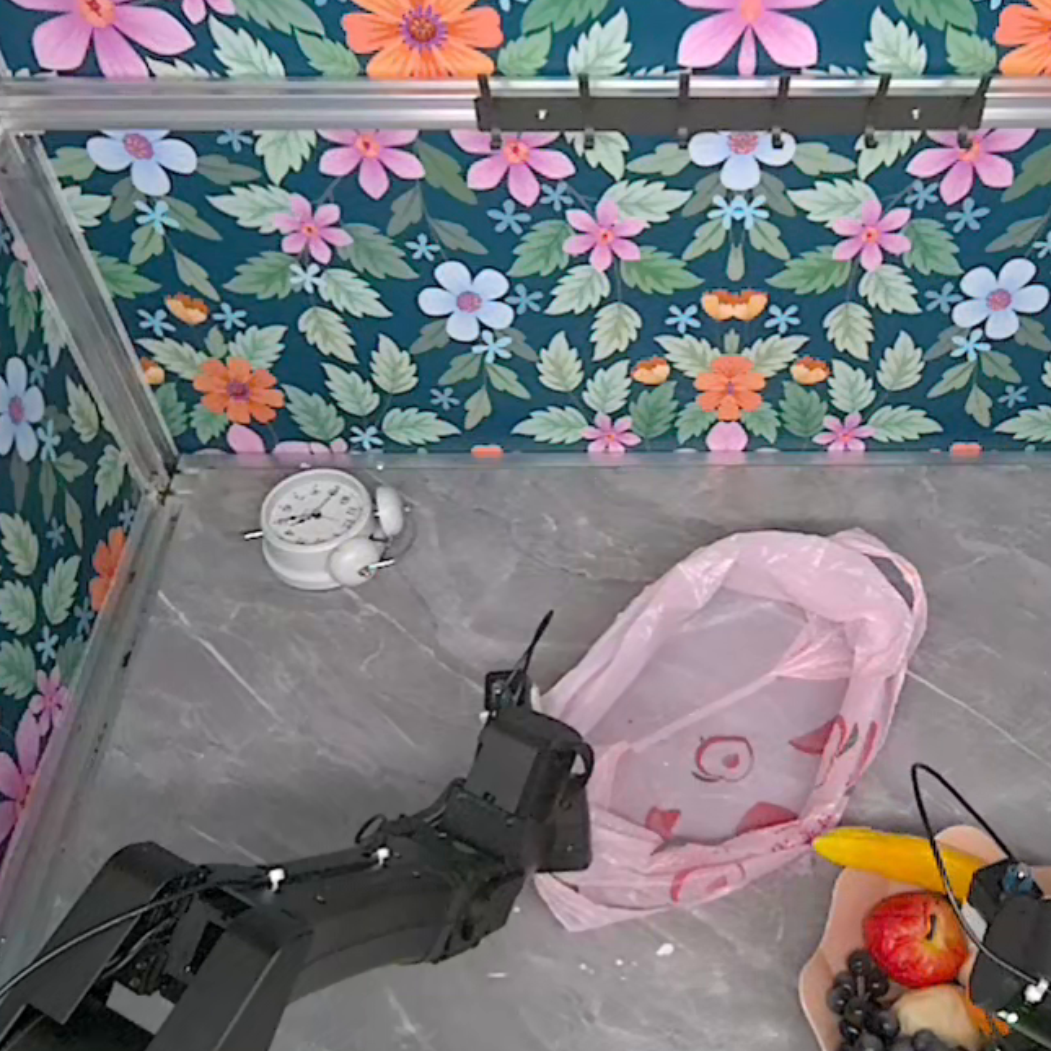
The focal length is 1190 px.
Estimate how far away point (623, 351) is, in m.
1.168
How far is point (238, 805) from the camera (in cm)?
99.5
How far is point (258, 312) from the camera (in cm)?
112.9
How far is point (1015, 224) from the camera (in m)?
1.060
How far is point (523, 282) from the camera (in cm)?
111.1
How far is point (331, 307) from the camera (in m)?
1.124
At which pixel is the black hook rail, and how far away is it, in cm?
(685, 114), 94.0 cm
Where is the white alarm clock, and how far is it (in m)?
(320, 528), 1.119 m
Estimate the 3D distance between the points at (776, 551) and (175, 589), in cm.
57.8
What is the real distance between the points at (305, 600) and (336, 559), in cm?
5.8
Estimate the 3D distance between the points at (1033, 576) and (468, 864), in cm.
67.6
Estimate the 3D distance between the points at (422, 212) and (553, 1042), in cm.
69.2
